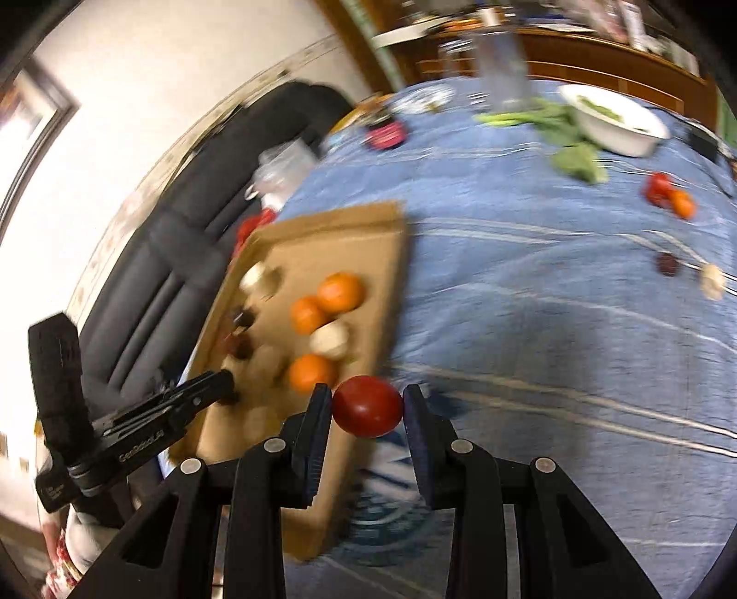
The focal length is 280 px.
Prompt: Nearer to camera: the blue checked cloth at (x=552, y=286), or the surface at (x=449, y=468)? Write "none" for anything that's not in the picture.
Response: the surface at (x=449, y=468)

